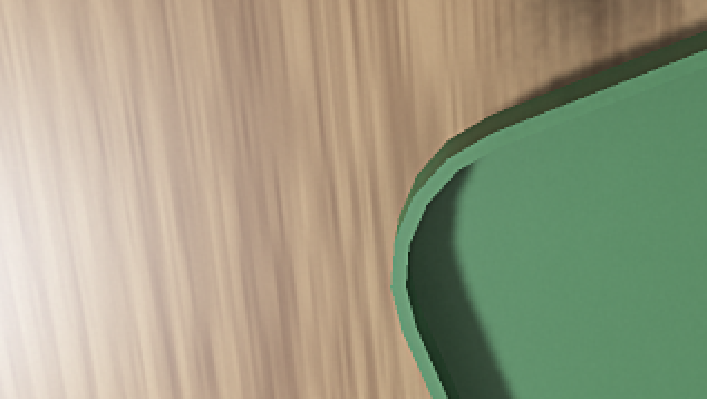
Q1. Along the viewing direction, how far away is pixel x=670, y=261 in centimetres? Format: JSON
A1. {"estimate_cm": 19.7}

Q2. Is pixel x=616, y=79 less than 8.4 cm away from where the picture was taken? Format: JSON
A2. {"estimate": false}

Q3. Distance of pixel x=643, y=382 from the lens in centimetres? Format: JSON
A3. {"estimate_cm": 20.4}

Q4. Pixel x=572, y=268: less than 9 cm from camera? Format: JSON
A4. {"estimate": false}

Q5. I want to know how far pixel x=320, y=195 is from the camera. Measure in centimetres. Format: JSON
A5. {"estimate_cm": 20.3}

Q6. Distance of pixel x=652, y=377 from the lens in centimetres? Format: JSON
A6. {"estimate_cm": 20.3}

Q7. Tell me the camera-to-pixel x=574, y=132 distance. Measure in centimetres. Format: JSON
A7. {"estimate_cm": 19.2}

